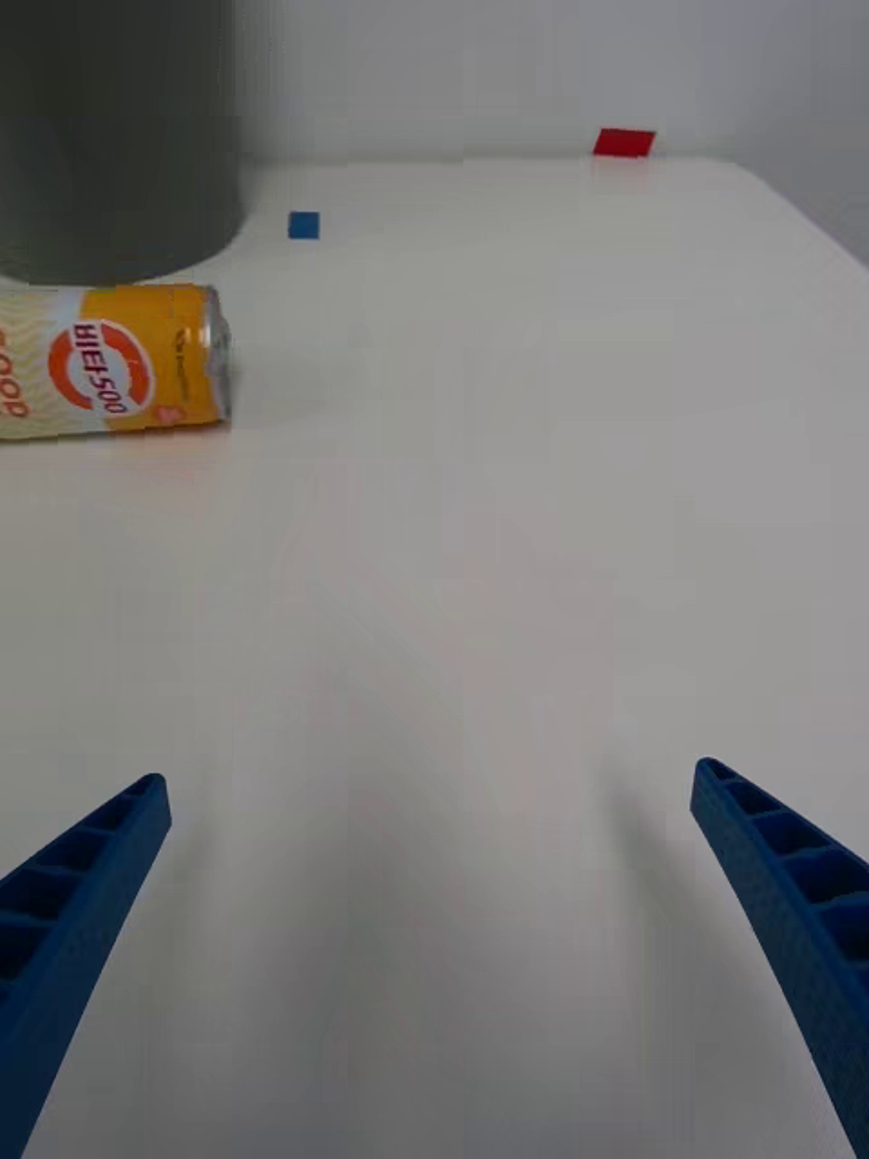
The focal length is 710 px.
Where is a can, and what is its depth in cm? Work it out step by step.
Pixel: (114, 381)
Edges: (115, 287), (115, 433)
Span in pixels = 433 − 287 = 146 px
True span ≈ 5.4 cm
Distance from the camera = focal length × true span ÷ span in pixels = 710 × 5.4 ÷ 146 = 26.3 cm
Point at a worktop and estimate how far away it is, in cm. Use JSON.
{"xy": [542, 544], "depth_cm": 25.9}
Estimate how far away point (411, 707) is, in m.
0.212
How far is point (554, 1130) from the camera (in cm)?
14.7
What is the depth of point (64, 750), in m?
0.198
